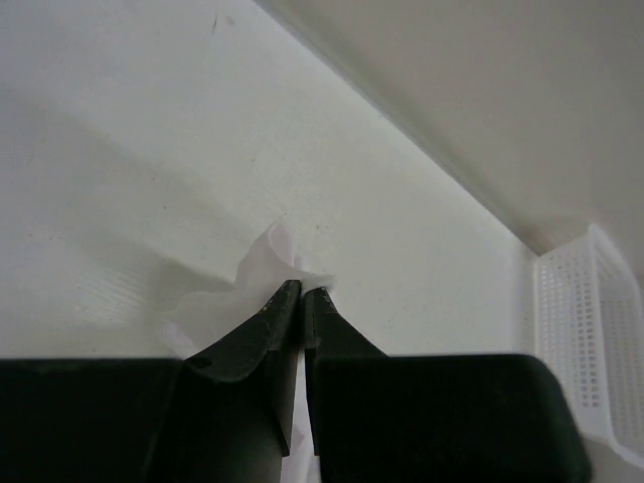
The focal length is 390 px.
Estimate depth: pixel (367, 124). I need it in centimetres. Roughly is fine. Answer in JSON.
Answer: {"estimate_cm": 48}
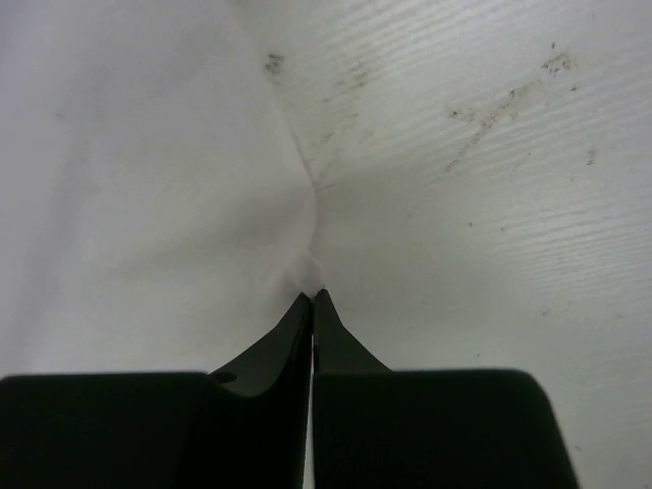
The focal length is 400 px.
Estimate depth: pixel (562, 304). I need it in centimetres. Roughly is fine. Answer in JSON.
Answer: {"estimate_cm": 16}
